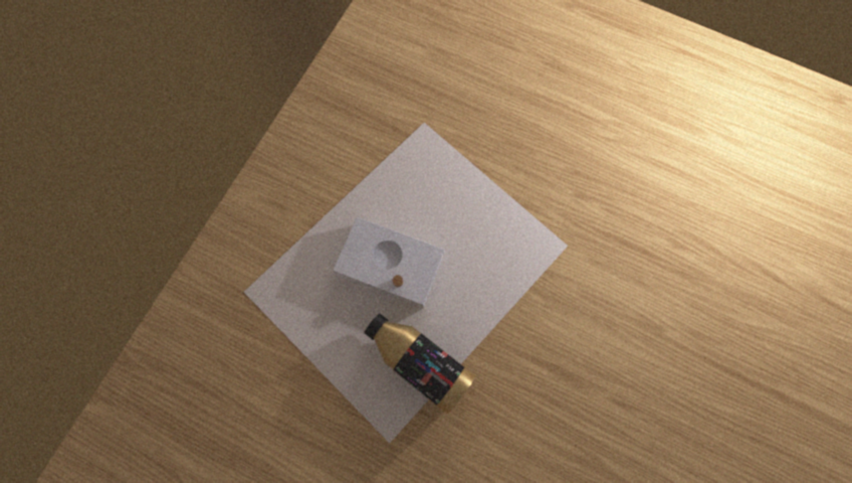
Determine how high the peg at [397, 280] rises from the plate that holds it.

approximately 12 mm

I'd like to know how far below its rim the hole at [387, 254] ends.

approximately 8 mm

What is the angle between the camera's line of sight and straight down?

approximately 16°

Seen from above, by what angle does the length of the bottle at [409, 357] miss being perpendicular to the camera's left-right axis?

approximately 54°

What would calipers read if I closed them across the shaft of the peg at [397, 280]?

approximately 13 mm

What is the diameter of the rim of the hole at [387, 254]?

approximately 37 mm

